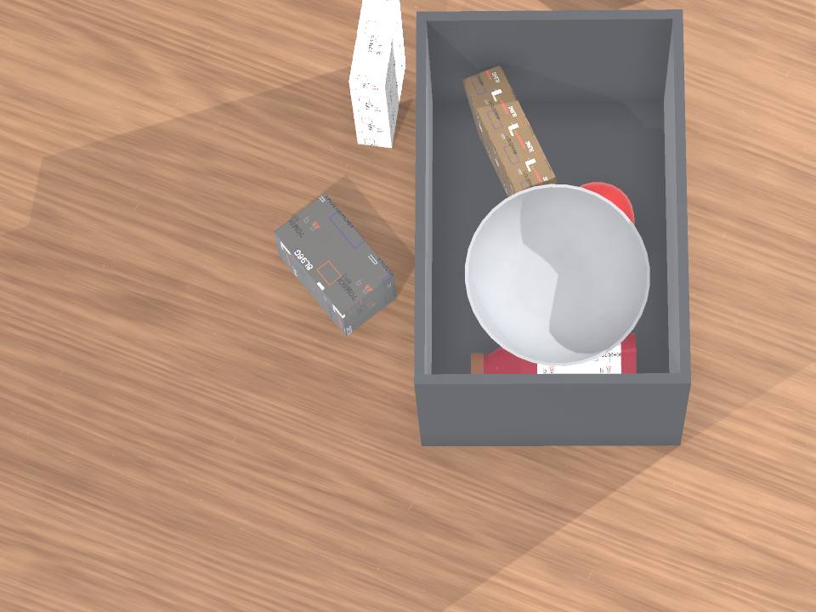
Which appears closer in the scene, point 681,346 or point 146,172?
point 681,346

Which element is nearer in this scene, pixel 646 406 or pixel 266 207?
pixel 646 406

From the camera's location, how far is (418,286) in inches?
118.87

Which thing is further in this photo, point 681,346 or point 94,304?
point 94,304

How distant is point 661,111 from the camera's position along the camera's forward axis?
329.7 centimetres

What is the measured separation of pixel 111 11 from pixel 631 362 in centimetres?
68.3

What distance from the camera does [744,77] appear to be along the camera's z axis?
130.27 inches

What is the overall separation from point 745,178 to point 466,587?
0.517 meters

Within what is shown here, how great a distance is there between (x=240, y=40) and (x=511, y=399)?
0.552m

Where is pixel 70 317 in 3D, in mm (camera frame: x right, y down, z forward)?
(-346, 12, 3254)

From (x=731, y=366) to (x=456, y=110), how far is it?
39.4 centimetres

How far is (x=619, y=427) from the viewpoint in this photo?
10.256ft

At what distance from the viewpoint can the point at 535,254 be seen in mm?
3091

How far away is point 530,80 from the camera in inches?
127.90

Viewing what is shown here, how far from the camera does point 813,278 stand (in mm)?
3239

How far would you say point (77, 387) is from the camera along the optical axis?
3.231 metres

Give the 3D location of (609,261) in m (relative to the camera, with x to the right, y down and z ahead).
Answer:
(0.196, -0.043, 3.086)
